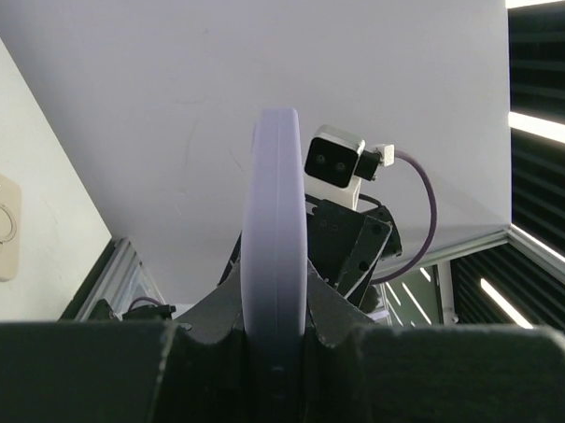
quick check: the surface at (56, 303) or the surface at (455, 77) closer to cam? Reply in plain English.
The surface at (56, 303) is nearer.
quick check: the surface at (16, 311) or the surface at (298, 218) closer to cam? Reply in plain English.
The surface at (298, 218) is nearer.
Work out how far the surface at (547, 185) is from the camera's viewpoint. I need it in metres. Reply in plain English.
Maybe 2.169 m.
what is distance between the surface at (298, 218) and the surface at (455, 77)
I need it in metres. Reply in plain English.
Just about 0.821 m.
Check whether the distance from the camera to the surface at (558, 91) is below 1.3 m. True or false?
False
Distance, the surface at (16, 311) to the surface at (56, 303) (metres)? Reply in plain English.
It's about 0.079 m.
